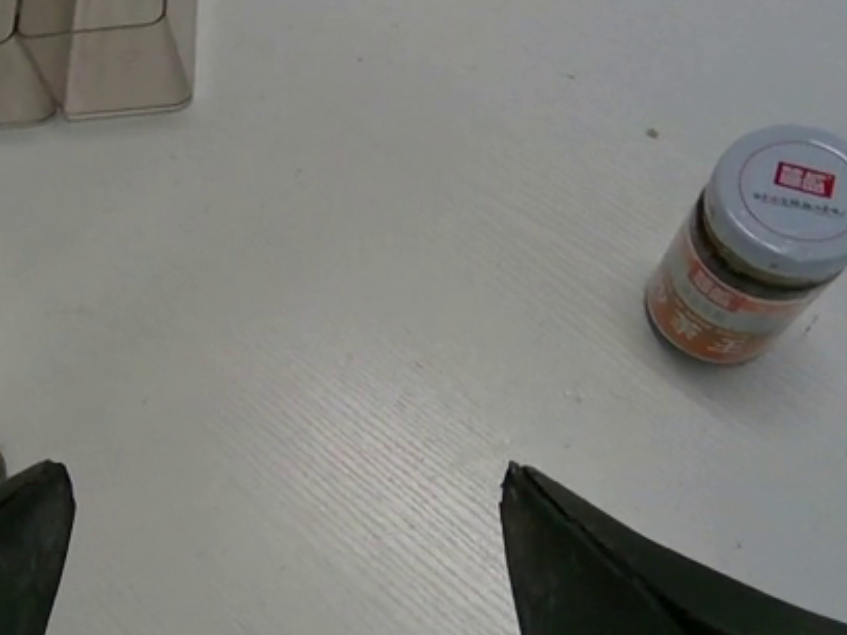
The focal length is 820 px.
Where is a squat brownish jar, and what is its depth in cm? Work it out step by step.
Position in the image: (791, 204)
Endpoints: (706, 189), (814, 295)
Span in the image = √((814 - 706)² + (295 - 189)²) = 151 px
Real span ≈ 5.8 cm
Distance = focal length × real span / span in the image = 820 × 5.8 / 151 = 31.5 cm
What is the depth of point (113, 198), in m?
0.440
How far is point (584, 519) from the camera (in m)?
0.113
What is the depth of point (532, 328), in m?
0.389
